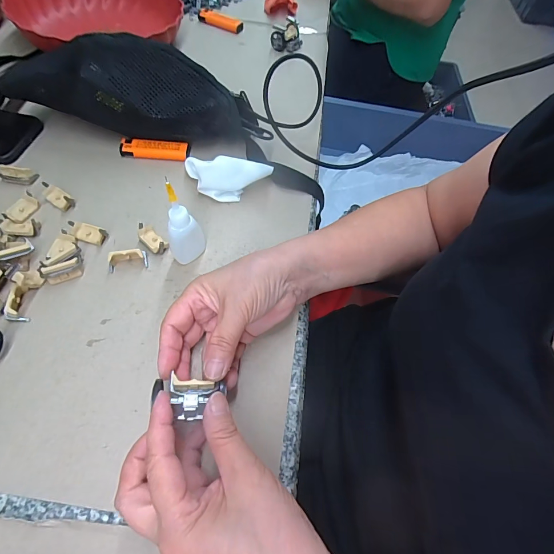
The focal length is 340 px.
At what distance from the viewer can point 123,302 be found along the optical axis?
31.8cm

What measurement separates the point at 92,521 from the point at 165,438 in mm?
104

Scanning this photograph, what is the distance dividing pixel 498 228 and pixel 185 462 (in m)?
0.244

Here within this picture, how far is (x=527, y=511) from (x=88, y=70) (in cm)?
50.0

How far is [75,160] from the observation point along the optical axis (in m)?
0.414

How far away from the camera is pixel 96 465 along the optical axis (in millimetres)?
250

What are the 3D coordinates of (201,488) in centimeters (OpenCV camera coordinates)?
(-5.0, 14.0, 22.3)

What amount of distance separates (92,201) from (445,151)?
2.484 ft

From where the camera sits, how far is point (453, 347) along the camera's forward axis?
0.196m

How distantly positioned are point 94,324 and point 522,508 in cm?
31.9

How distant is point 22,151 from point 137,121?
0.150m

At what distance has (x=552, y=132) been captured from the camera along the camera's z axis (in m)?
0.185

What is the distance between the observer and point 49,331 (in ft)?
0.978

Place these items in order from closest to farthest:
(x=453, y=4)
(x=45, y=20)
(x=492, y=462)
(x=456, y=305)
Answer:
(x=492, y=462) → (x=456, y=305) → (x=45, y=20) → (x=453, y=4)

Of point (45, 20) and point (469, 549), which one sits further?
point (45, 20)

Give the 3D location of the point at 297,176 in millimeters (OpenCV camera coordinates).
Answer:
(25, -120, 406)

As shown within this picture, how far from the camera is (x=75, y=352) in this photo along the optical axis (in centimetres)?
29.1

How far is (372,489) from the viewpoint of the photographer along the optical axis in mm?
302

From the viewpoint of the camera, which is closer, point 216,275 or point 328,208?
point 216,275

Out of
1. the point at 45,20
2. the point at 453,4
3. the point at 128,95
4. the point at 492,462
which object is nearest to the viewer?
the point at 492,462

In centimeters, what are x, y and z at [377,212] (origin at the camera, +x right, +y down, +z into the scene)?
(9.9, -6.4, 33.5)

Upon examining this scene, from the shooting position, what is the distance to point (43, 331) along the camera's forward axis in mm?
298

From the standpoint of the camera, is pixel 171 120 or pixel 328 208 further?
pixel 328 208
